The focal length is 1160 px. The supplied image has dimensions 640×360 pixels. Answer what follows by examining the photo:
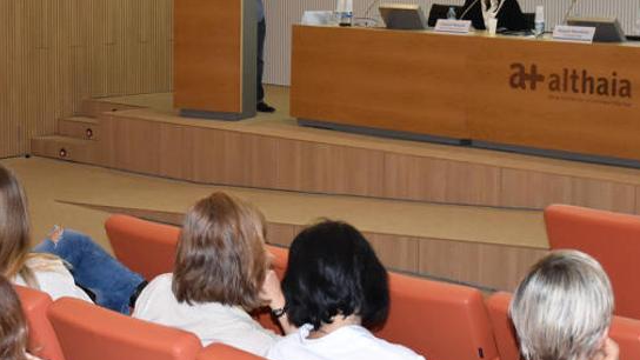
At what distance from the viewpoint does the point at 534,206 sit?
693 cm

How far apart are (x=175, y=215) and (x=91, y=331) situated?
4.57 metres

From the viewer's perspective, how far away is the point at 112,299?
4005 millimetres

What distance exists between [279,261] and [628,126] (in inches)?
151

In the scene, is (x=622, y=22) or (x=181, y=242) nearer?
(x=181, y=242)

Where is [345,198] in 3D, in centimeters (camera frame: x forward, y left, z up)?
(759, -16, -12)

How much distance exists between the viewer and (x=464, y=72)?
760 centimetres

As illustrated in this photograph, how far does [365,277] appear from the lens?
2797 millimetres

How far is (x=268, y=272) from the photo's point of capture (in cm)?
333

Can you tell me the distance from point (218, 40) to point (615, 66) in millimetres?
2909

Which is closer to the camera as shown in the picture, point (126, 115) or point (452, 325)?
point (452, 325)

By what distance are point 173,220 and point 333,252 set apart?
4.61 m

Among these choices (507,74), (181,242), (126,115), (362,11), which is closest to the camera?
(181,242)

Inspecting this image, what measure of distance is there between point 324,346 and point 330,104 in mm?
5631

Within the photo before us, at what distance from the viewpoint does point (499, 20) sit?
802 cm

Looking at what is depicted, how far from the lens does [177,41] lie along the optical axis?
8.61m

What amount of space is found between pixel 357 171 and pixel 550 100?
1310 millimetres

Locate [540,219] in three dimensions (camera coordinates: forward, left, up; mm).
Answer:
(6729, -1264, -225)

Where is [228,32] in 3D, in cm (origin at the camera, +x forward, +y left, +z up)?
(837, 66, 107)

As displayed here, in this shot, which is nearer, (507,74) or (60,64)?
(507,74)

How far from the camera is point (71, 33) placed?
10035mm

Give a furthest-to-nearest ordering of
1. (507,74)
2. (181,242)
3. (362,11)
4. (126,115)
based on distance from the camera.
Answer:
(362,11) > (126,115) > (507,74) > (181,242)

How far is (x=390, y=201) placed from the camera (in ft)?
24.4
